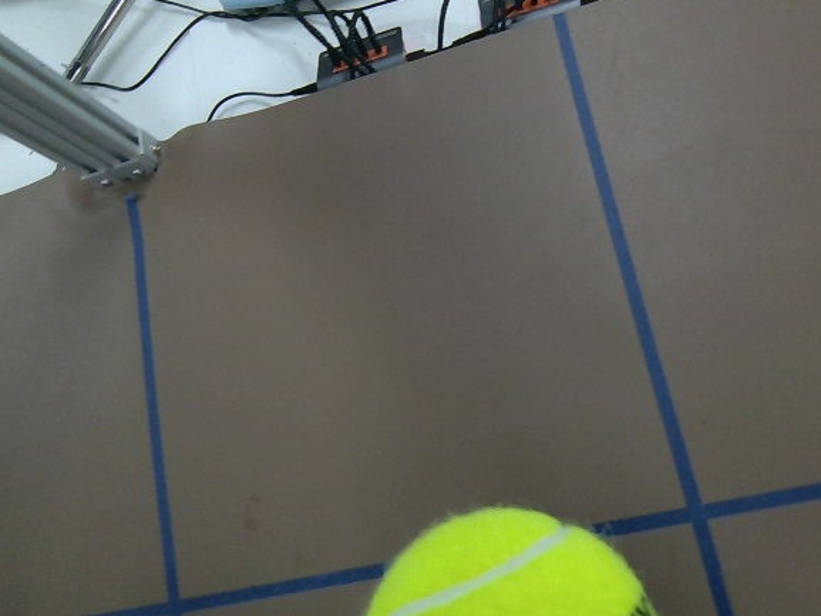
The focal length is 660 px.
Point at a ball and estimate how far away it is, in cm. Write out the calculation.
Pixel: (501, 585)
Endpoints: (379, 585), (641, 585)
Span in pixels = 641 - 379 = 262 px
True span ≈ 5.7 cm
Depth = focal length × true span / span in pixels = 660 × 5.7 / 262 = 14.4 cm
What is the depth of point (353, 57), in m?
0.606
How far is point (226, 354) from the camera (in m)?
0.531
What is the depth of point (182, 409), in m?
0.530
